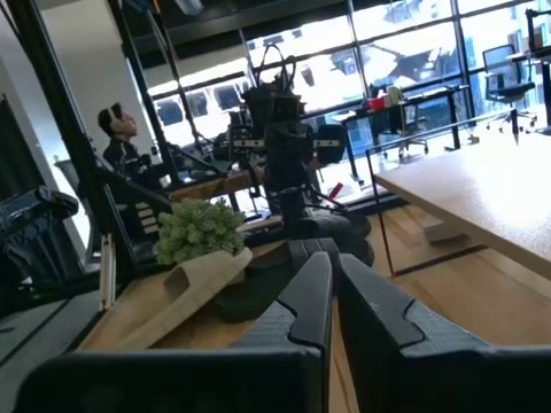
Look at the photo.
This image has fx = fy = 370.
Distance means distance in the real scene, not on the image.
The distance of the spot at pixel <533, 274> from the spot at pixel <251, 126> is about 43.1 cm.
The spot at pixel <231, 286> lies at roughly 55.4 cm from the camera.
The depth gap between the spot at pixel <533, 274> and the farther spot at pixel <454, 259> is 9.0 cm.
